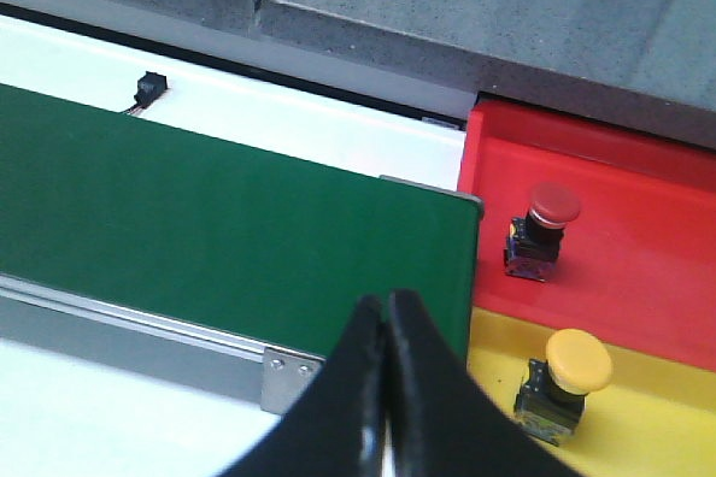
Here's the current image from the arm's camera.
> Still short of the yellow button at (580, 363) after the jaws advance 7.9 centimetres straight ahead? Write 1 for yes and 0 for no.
1
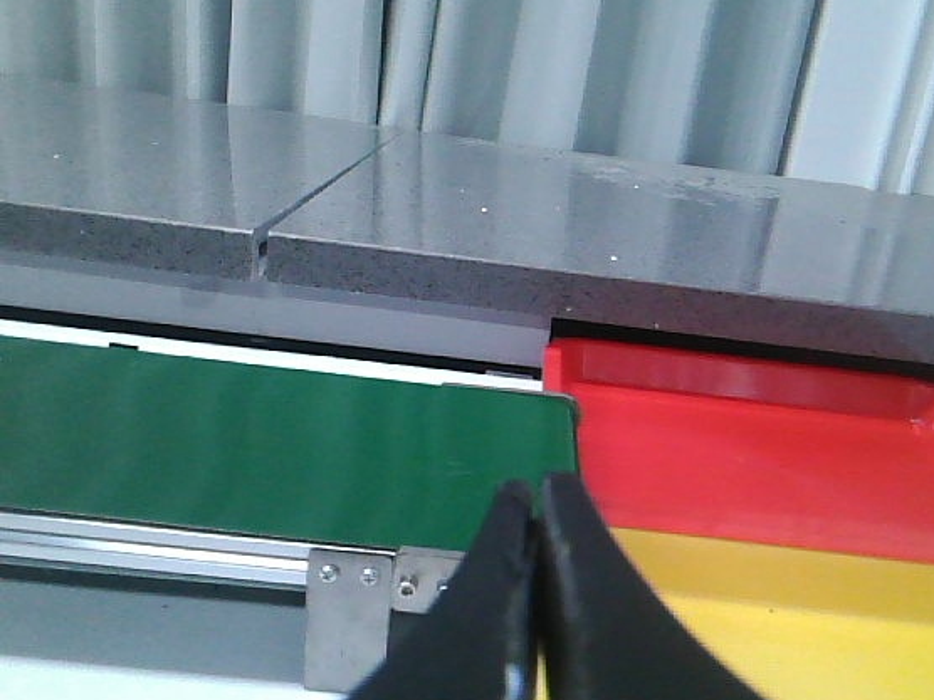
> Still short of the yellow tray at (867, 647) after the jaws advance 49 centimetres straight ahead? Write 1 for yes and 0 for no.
0
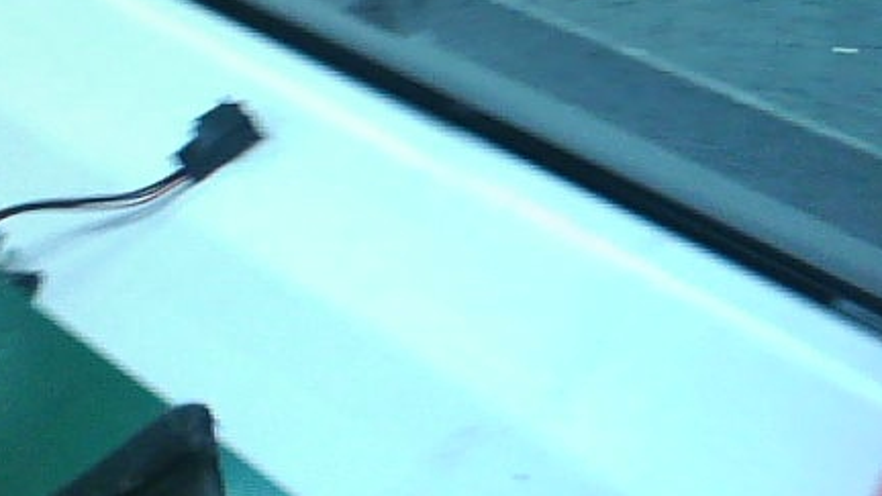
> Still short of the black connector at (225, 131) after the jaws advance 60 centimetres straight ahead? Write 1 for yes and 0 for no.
0
